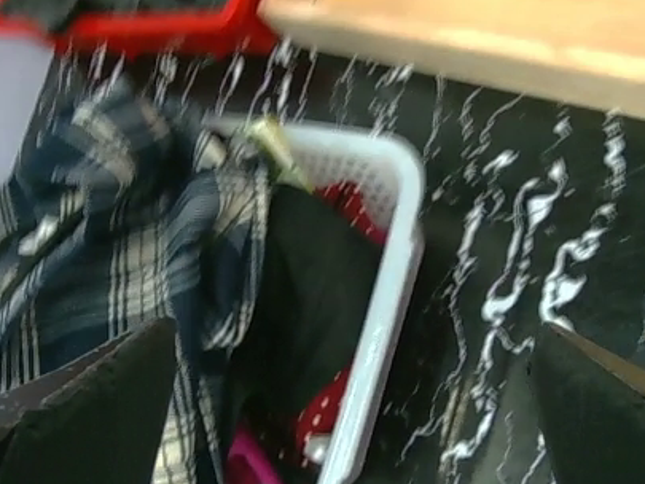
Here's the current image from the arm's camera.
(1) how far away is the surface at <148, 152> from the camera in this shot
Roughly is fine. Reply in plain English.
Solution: The depth is 37 cm.
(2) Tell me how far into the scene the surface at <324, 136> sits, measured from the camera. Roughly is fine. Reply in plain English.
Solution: That's 42 cm.
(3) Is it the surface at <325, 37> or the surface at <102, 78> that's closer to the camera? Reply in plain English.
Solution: Going with the surface at <325, 37>.
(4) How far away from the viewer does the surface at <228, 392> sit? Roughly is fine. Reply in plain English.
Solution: The camera is 36 cm from the surface at <228, 392>.
